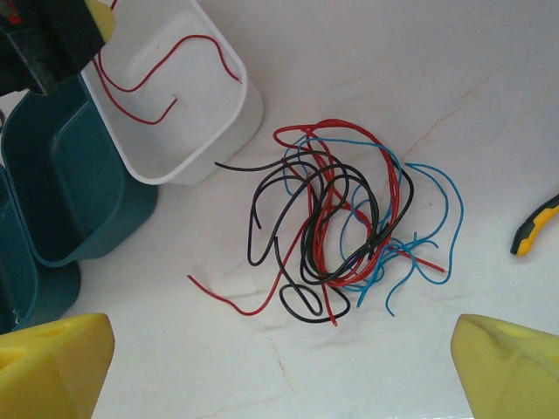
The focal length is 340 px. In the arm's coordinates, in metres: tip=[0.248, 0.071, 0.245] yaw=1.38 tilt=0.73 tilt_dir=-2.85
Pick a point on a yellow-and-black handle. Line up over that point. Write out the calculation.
Yellow-and-black handle: at (525, 236)
Spot straight below the gripper: (381, 288)
Error right in the image ≈ 0.108 m
Error up in the image ≈ 0.042 m
Image right, in the arm's axes = (cos(yaw), sin(yaw)) = (cos(1.38), sin(1.38)) = (0.190, 0.982)
Image up, in the arm's axes = (-sin(yaw), cos(yaw)) = (-0.982, 0.190)
Move = error right × image right + error up × image up = 0.108 × (0.190, 0.982) + 0.042 × (-0.982, 0.190) = (-0.021, 0.114) m
New position = tip + move = (0.248, 0.071) + (-0.021, 0.114) = (0.227, 0.185) m
Distance to move = √((-0.021)² + 0.114²) = 0.116 m
Already lined up (within 0.02 m)? 0.116 ≥ 0.02, so no
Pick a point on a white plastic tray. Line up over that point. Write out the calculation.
White plastic tray: at (216, 117)
Spot straight below the gripper: (381, 288)
Error right in the image ≈ -0.178 m
Error up in the image ≈ 0.189 m
Image right, in the arm's axes = (cos(yaw), sin(yaw)) = (cos(1.38), sin(1.38)) = (0.190, 0.982)
Image up, in the arm's axes = (-sin(yaw), cos(yaw)) = (-0.982, 0.190)
Move = error right × image right + error up × image up = -0.178 × (0.190, 0.982) + 0.189 × (-0.982, 0.190) = (-0.219, -0.139) m
New position = tip + move = (0.248, 0.071) + (-0.219, -0.139) = (0.029, -0.068) m
Distance to move = √((-0.219)² + (-0.139)²) = 0.259 m
Already lined up (within 0.02 m)? 0.259 ≥ 0.02, so no
